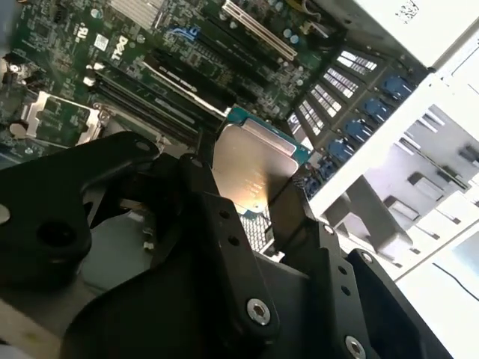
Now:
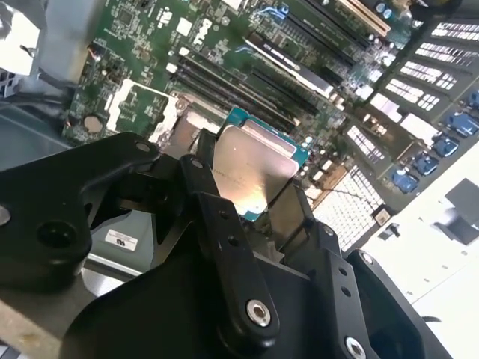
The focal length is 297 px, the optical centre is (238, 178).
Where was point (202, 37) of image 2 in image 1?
[119, 53]
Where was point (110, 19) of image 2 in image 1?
[27, 31]
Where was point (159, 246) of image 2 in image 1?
on the gripper
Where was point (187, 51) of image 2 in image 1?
[101, 67]
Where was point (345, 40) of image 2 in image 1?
[258, 61]
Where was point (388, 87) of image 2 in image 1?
[300, 107]
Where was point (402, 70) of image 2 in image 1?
[312, 92]
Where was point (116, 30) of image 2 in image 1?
[34, 42]
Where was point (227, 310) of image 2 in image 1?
on the gripper
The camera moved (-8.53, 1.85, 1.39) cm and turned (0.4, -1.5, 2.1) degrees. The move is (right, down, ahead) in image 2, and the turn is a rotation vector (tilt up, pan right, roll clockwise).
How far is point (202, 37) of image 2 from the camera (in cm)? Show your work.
Match in image 1: (119, 53)
Lens distortion: small
Without the rotation = (119, 53) rotated by (-0.4, 1.5, -2.1) degrees = (124, 61)
Disparity in x = 124 − 202 = -78 px
Pixels from centre = 124 − 238 = -114 px
Depth = (focal length × move right − pixels from centre × move ahead) / disparity = (297 × (-8.53) − (-114) × 1.39) / (-78) = (-2533.41 − (-158.46)) / (-78) = -2374.95 / (-78) = 30.4 cm
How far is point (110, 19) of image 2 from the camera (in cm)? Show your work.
Match in image 1: (27, 31)
Lens distortion: small
Without the rotation = (27, 31) rotated by (-0.4, 1.5, -2.1) degrees = (34, 44)
Disparity in x = 34 − 110 = -76 px
Pixels from centre = 34 − 238 = -204 px
Depth = (focal length × move right − pixels from centre × move ahead) / disparity = (297 × (-8.53) − (-204) × 1.39) / (-76) = (-2533.41 − (-283.56)) / (-76) = -2249.85 / (-76) = 29.6 cm
